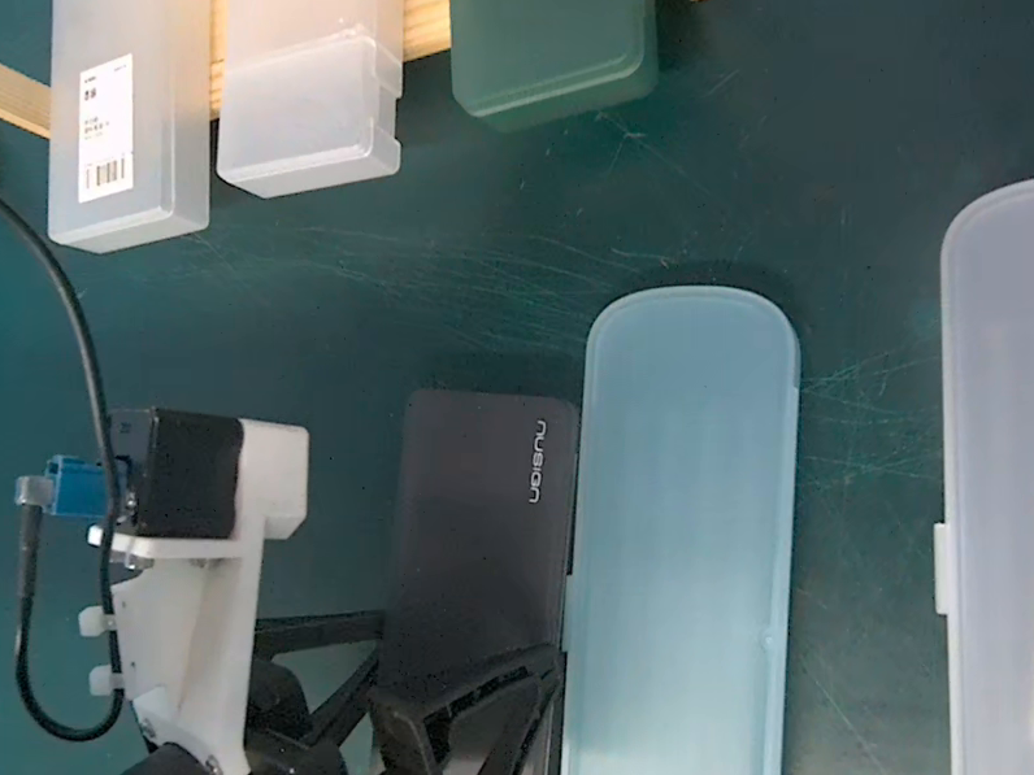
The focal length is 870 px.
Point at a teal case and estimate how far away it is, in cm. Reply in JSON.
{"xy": [690, 366], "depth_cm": 30.0}
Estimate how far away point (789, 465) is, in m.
0.286
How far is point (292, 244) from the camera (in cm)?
39.4
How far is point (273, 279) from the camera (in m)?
0.396
